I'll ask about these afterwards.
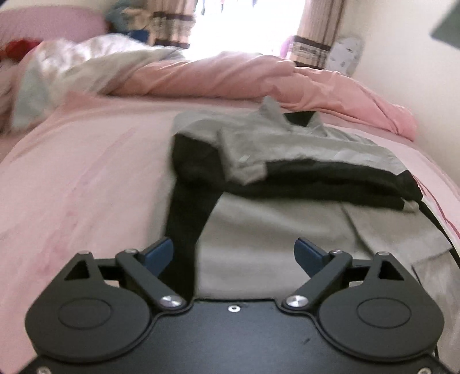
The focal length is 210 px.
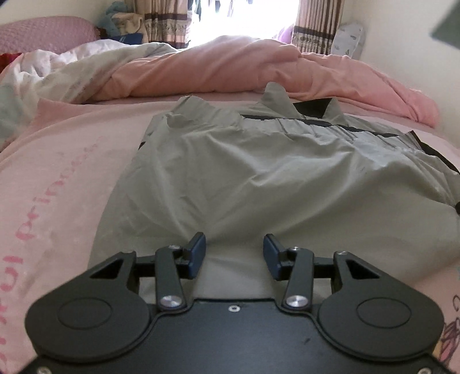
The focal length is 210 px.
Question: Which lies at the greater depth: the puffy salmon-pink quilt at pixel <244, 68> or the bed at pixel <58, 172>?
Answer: The puffy salmon-pink quilt.

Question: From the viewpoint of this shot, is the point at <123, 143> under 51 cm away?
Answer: Yep.

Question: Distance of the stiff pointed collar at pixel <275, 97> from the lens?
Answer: 36.5 cm.

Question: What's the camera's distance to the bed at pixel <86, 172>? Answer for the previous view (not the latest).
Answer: 27.7 cm.

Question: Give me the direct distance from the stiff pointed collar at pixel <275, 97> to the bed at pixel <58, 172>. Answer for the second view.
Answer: 38.0 cm.

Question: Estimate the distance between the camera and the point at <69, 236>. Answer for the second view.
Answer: 15.5 cm.

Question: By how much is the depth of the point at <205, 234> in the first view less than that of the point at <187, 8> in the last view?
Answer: 137.2 cm.

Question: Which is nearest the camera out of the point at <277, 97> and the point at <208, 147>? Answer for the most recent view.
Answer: The point at <208, 147>.

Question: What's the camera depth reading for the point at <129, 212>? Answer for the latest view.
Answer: 15.0 cm.

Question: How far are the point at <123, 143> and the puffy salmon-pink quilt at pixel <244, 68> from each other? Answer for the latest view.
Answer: 39.8 cm.

